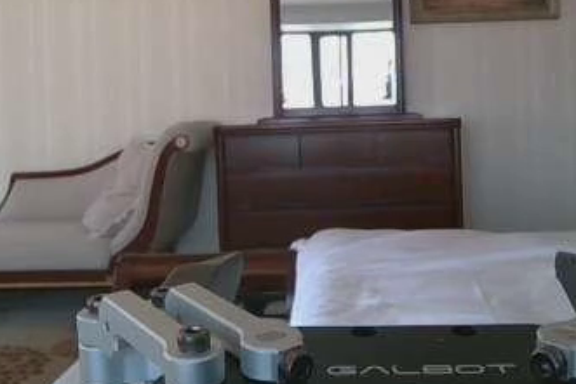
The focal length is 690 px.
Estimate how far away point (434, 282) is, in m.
1.228
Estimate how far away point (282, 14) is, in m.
3.627
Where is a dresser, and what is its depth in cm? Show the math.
Location: (296, 179)
Edges: (217, 186), (460, 176)
Apparent span = √((460 − 217)² + (186 − 176)²) = 243 px
True span ≈ 113.5 cm
Depth = focal length × true span ÷ apparent span = 690 × 113.5 ÷ 243 = 322.3 cm
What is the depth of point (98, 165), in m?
3.576
